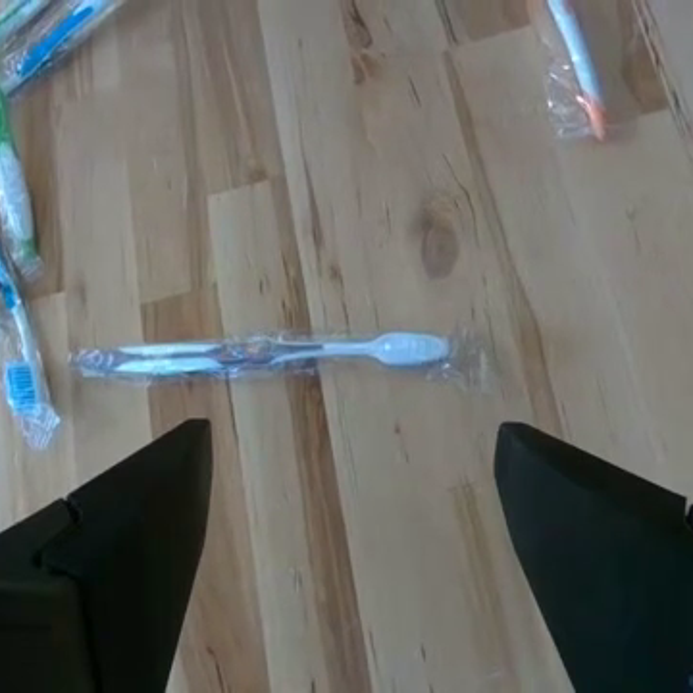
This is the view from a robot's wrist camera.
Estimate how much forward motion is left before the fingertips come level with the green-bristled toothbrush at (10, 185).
0.266 m
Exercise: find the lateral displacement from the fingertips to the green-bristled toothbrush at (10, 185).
left by 0.176 m
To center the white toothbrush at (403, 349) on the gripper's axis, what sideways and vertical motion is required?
right by 0.033 m, then down by 0.035 m
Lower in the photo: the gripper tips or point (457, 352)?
the gripper tips
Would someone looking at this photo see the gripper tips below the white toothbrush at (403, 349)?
yes
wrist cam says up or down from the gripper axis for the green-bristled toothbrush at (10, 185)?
up
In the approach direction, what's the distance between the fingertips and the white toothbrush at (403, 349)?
0.157 m
